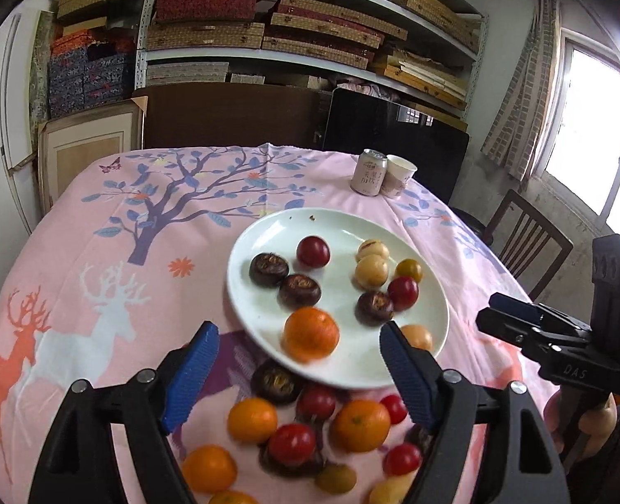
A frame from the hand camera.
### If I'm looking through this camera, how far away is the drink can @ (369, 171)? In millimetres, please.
Maybe 498 mm.

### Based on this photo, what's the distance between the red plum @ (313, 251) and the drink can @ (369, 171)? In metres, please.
I'd say 0.295 m.

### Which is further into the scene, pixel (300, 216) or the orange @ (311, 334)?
Pixel (300, 216), I'd say.

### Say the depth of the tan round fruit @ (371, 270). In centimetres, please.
28.4 cm.

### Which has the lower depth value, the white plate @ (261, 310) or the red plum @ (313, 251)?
The white plate, I think.

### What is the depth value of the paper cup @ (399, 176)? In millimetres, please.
It's about 509 mm away.

